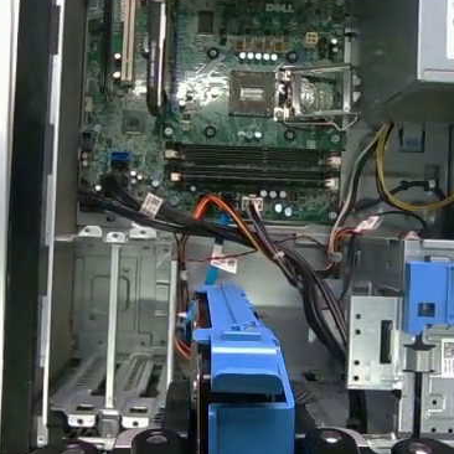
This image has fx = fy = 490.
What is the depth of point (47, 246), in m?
0.306
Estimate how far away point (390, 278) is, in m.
0.333
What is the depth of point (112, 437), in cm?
31.3
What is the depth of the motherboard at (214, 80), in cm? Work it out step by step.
Physical size ≈ 24.2 cm
Endpoints: (86, 72), (345, 89)
Size in pixels = √((345 − 86)² + (89 − 72)²) = 260 px
Distance from the camera = focal length × physical size / size in pixels = 490 × 24.2 / 260 = 45.6 cm
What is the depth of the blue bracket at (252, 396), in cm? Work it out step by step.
Physical size ≈ 2.0 cm
Endpoints: (214, 400), (292, 393)
Size in pixels = √((292 − 214)² + (400 − 393)²) = 78 px
Distance from the camera = focal length × physical size / size in pixels = 490 × 2.0 / 78 = 12.6 cm
